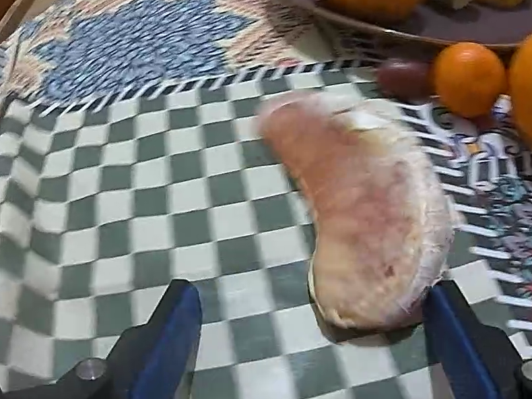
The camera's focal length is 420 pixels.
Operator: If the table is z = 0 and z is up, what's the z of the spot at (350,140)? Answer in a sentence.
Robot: It's 0.023 meters up.
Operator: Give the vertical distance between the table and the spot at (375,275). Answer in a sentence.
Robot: It's 0.017 meters up.
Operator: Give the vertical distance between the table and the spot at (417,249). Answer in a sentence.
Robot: It's 0.023 meters up.
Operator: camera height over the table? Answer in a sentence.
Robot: It's 0.119 meters up.
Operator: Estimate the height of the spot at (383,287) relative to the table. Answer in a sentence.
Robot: Its height is 0.016 meters.
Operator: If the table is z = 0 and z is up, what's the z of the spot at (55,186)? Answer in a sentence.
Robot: It's 0.000 meters up.
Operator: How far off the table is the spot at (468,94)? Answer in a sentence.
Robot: Its height is 0.017 meters.
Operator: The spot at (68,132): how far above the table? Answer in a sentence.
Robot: Its height is 0.000 meters.
